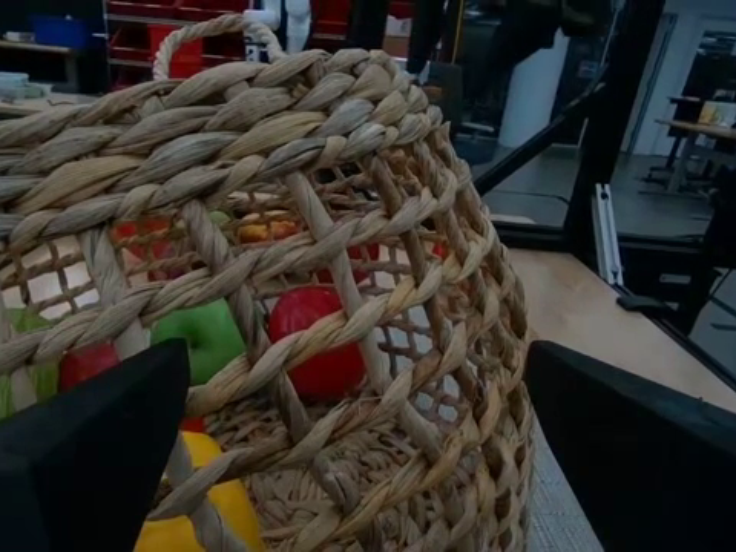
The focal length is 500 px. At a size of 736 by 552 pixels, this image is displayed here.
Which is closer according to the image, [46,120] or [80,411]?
[80,411]

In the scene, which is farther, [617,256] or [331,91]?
[617,256]

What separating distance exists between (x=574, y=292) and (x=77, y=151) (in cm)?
63.2

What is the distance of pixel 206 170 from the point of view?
0.108m

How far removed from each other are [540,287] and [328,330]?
1.930 ft

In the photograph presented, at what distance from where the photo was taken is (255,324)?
0.100 metres

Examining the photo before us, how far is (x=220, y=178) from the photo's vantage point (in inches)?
4.25

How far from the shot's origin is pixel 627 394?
0.270ft

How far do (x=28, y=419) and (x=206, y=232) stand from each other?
0.051 m

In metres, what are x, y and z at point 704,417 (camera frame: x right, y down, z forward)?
(0.048, 0.020, 0.075)

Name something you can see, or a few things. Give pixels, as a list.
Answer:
- yellow pepper (233, 508)

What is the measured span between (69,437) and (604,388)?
8.2cm

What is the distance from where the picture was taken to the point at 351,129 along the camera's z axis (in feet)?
0.460

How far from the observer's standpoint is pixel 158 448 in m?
0.086

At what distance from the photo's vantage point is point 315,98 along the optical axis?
12.7 centimetres

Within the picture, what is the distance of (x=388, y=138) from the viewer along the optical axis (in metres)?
0.145

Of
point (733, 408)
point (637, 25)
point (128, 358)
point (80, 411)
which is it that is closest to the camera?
point (80, 411)

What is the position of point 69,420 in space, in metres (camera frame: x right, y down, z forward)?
(-0.040, 0.020, 0.063)
